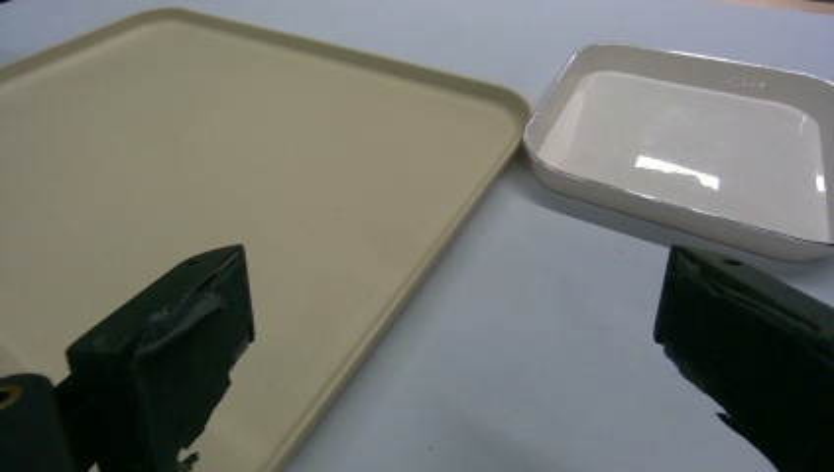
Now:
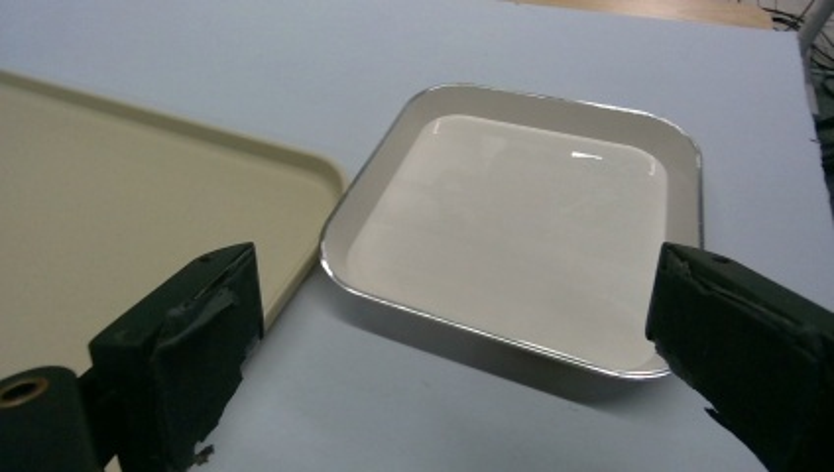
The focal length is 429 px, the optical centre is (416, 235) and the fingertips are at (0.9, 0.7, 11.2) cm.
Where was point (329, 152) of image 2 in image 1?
[513, 85]
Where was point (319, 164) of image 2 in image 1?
[504, 94]
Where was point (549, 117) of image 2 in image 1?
[698, 74]
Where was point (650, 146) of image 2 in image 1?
[800, 103]
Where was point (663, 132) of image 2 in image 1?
[817, 91]
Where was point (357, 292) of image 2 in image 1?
[555, 170]
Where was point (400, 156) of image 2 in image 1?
[567, 96]
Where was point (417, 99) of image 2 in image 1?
[583, 52]
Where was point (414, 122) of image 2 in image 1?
[577, 72]
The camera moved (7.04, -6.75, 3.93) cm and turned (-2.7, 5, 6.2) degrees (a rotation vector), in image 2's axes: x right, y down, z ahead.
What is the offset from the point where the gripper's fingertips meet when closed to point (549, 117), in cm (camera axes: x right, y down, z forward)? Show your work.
Match in image 1: (698, 74)
Lens distortion: small
Corrected for the turn = (698, 74) rotated by (2.7, -5, -6.2) degrees = (633, 32)
Shift in y = 32 - 117 = -85 px
Pixels from centre = 32 - 235 = -203 px
Depth = (focal length * move down - pixels from centre * move ahead) / shift = (429 * (-6.75) - (-203) * 3.93) / (-85) = (-2895.75 - (-797.79)) / (-85) = -2097.96 / (-85) = 24.7 cm
Right of the camera = (x - centre x) * depth / focal length = (549 - 416) * 24.7 / 429 = 7.7 cm
Down from the camera = (y - centre y) * depth / focal length = (117 - 235) * 24.7 / 429 = -6.8 cm
Offset = (right, down, depth) - fingertips = (7.7, -6.8, 24.7) - (0.9, 0.7, 11.2) = (6.8, -7.5, 13.5) cm
Is that point where the fingertips would close? no
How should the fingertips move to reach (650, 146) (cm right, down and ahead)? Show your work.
Match in image 1: (800, 103)
Lens distortion: small
Corrected for the turn = (800, 103) rotated by (2.7, -5, -6.2) degrees = (727, 54)
Shift in y = 54 - 146 = -92 px
Pixels from centre = 54 - 235 = -181 px
Depth = (focal length * move down - pixels from centre * move ahead) / shift = (429 * (-6.75) - (-181) * 3.93) / (-92) = (-2895.75 - (-711.33)) / (-92) = -2184.42 / (-92) = 23.7 cm
Right of the camera = (x - centre x) * depth / focal length = (650 - 416) * 23.7 / 429 = 12.9 cm
Down from the camera = (y - centre y) * depth / focal length = (146 - 235) * 23.7 / 429 = -4.9 cm
Offset = (right, down, depth) - fingertips = (12.9, -4.9, 23.7) - (0.9, 0.7, 11.2) = (12.0, -5.6, 12.5) cm
Is that point where the fingertips would close? no
